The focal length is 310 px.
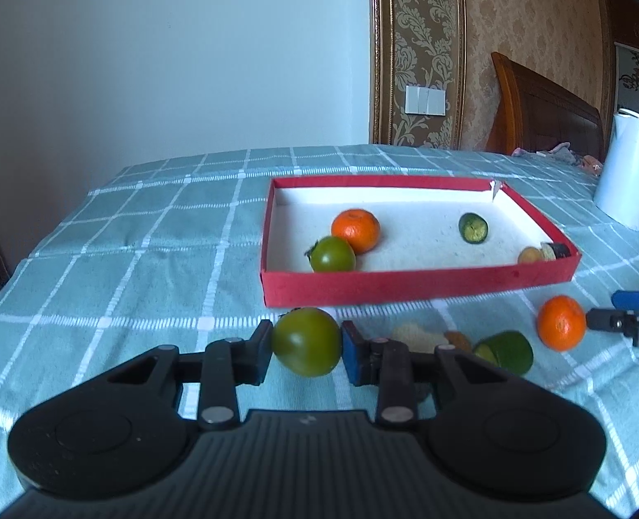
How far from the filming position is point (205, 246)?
29.8cm

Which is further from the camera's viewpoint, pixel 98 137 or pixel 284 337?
pixel 98 137

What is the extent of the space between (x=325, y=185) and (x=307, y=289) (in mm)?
190

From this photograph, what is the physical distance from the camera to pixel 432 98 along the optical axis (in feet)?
2.79

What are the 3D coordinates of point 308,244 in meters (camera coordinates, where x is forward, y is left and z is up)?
(0.296, 0.010, 0.014)

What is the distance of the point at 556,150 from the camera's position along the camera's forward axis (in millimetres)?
1141

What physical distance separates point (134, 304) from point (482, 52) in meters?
1.36

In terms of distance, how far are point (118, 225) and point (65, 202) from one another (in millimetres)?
578

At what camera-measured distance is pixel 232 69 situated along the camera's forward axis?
67.1 centimetres

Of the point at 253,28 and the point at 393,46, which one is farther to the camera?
the point at 393,46

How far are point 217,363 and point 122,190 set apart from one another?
19.26 inches

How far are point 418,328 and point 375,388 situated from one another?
4.4 cm

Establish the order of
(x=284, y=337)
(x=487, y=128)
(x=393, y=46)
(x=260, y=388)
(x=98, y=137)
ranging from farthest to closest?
(x=487, y=128)
(x=393, y=46)
(x=98, y=137)
(x=260, y=388)
(x=284, y=337)

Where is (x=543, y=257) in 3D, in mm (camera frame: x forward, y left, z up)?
(244, -222, 0)

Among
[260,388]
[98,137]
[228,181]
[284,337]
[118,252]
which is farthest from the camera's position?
[98,137]

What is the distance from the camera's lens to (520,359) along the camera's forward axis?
0.15 meters

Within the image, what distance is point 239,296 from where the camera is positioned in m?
0.24

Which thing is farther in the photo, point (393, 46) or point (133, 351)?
point (393, 46)

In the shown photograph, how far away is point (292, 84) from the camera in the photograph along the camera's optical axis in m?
0.76

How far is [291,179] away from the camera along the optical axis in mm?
359

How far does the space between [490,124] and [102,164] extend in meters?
1.44

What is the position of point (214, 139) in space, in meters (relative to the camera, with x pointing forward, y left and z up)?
(0.760, 0.284, 0.329)

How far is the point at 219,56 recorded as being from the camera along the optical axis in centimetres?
64.0
